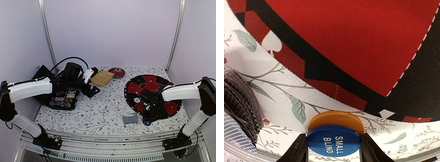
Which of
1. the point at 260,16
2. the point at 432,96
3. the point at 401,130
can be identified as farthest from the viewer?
the point at 401,130

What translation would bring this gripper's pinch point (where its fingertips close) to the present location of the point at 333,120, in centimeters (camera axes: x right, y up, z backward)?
(-0.1, 2.2, 1.1)

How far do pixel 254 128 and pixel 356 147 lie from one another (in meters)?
0.089

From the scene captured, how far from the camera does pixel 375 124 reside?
0.298 feet

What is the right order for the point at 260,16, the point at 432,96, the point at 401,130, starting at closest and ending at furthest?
the point at 260,16
the point at 432,96
the point at 401,130

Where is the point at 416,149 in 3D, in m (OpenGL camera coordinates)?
(0.133, -0.109, -0.124)

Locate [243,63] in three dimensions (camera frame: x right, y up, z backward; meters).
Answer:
(-0.066, 0.012, -0.068)

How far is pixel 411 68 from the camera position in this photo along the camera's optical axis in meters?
0.064

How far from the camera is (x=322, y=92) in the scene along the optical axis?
74 mm

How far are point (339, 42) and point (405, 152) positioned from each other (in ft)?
0.584

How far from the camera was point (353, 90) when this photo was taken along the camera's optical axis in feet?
0.240

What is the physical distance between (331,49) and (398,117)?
0.078 meters

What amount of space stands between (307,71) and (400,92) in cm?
6.5

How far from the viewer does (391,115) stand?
8.3cm

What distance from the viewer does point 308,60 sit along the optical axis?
6.5 centimetres

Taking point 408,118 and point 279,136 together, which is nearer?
point 408,118

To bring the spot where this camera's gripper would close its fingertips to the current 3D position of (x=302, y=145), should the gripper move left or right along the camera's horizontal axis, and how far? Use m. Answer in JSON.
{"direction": "left", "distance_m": 0.024}

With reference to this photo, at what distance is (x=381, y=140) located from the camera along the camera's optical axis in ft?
0.340

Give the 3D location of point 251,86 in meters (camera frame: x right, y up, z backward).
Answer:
(-0.065, -0.005, -0.077)

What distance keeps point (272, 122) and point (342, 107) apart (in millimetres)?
70

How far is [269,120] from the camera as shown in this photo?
0.094 m

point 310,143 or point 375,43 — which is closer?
point 375,43

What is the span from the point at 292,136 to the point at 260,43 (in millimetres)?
92

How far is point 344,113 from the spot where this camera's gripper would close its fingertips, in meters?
0.031

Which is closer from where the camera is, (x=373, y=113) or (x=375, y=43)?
(x=375, y=43)

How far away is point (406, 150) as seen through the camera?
0.399 ft

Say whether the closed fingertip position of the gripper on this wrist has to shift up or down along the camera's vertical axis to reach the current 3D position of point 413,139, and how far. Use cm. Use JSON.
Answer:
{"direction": "down", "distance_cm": 2.3}
